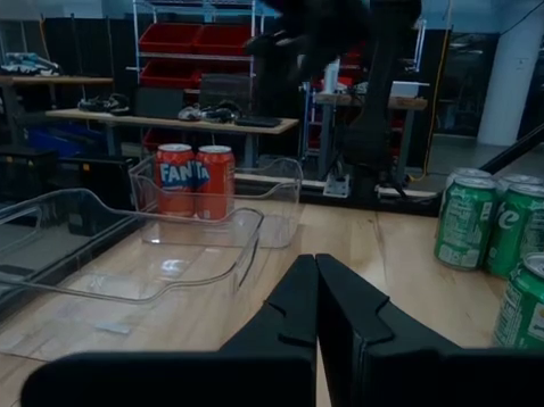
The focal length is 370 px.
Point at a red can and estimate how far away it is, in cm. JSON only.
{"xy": [214, 158], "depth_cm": 61.1}
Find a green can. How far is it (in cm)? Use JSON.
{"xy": [528, 206], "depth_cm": 46.4}
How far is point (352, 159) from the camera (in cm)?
72.5
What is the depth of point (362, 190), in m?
0.755
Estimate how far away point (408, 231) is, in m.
0.659
